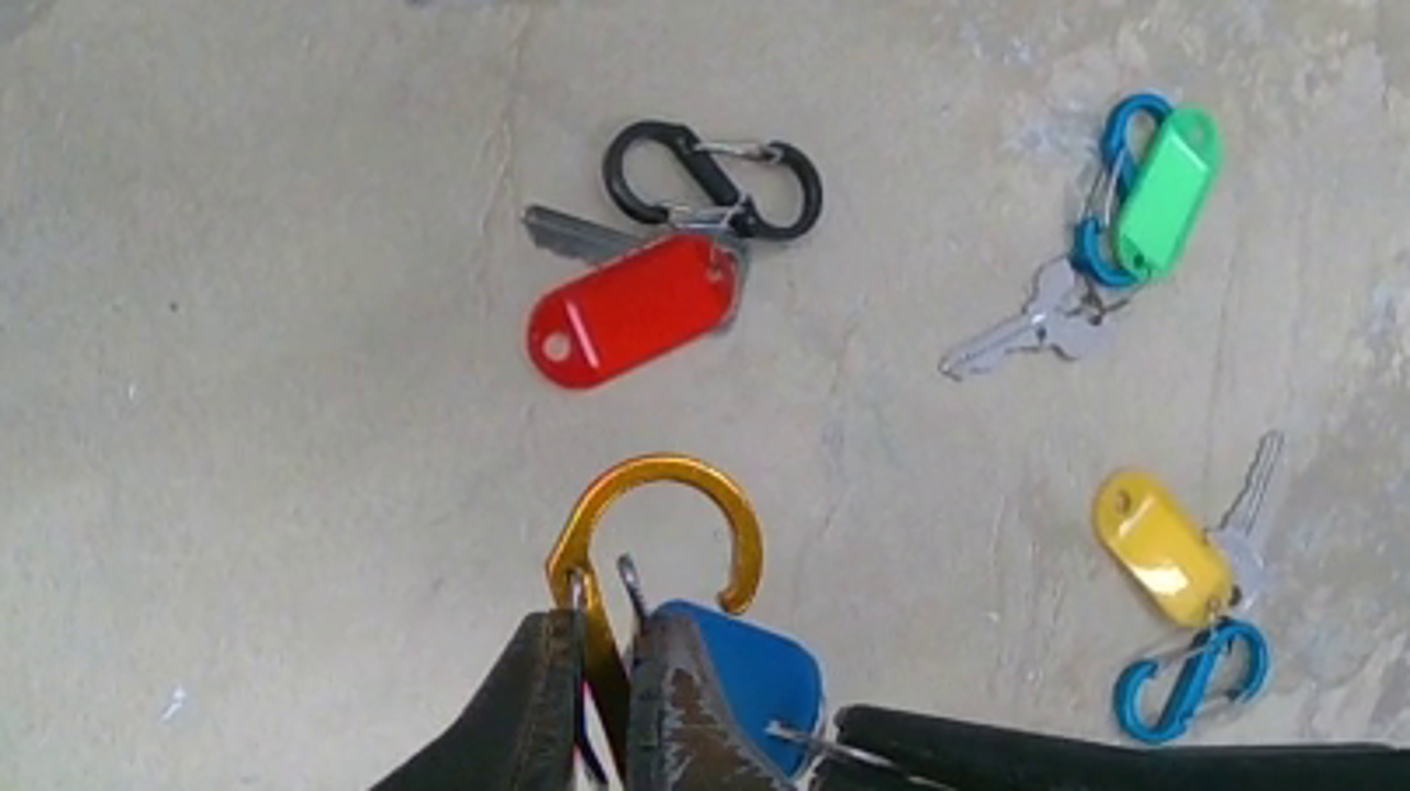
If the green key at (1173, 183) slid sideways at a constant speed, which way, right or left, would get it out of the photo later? Left
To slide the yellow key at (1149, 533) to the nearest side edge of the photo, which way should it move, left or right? Right
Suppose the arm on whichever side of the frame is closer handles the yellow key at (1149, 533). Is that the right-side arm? Yes
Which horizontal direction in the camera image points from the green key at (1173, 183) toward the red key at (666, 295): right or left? Left
